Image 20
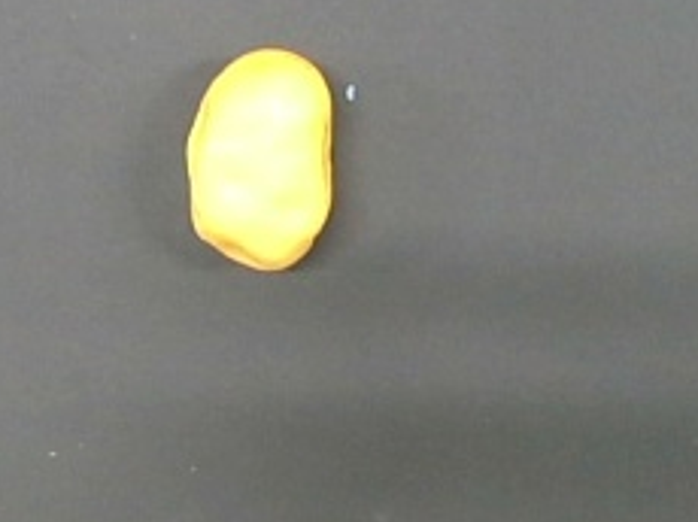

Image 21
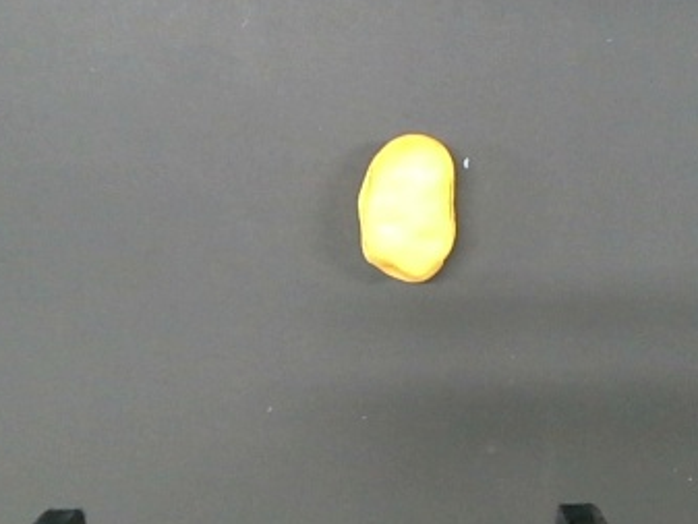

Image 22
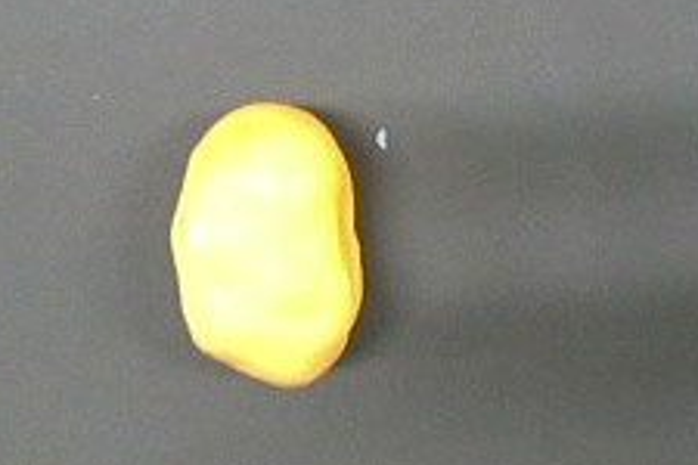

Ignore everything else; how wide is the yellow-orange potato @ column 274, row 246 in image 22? 6.0 centimeters
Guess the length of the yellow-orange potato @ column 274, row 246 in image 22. 9.1 centimeters
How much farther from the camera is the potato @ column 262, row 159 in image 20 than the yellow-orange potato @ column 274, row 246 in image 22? 10.9 centimeters
